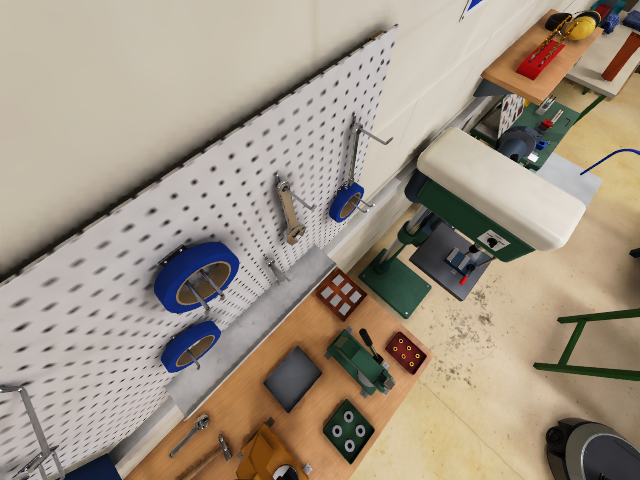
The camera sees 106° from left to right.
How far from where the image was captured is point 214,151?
0.829 feet

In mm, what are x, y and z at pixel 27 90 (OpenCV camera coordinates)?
(-181, -93, 149)

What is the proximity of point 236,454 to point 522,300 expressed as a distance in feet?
8.36

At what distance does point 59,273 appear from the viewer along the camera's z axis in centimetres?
21.6

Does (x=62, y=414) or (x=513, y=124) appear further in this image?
(x=513, y=124)

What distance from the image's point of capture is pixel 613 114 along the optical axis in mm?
3214

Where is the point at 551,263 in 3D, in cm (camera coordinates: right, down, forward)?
(227.8, 23.1, 236.2)

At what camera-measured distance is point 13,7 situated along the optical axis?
5.00 inches

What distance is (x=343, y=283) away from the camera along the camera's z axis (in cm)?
136.3

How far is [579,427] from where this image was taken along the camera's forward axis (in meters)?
1.68

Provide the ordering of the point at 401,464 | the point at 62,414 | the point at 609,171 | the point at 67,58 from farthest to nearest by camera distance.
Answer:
1. the point at 609,171
2. the point at 401,464
3. the point at 62,414
4. the point at 67,58

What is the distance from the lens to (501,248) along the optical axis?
3.236 ft

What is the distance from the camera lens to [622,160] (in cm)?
289.7

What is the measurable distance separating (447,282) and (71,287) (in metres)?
1.49

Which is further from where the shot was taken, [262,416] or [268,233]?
[262,416]

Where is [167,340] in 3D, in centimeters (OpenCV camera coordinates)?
(-28.7, 18.9, 45.2)

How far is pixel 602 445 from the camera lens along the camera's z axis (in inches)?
62.54

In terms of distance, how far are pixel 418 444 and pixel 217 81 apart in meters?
2.43

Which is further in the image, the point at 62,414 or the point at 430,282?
the point at 430,282

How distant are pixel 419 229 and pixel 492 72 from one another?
30.20 inches

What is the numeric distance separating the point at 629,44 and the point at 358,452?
3682 mm

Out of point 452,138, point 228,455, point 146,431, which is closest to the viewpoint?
point 146,431

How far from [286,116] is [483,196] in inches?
33.68
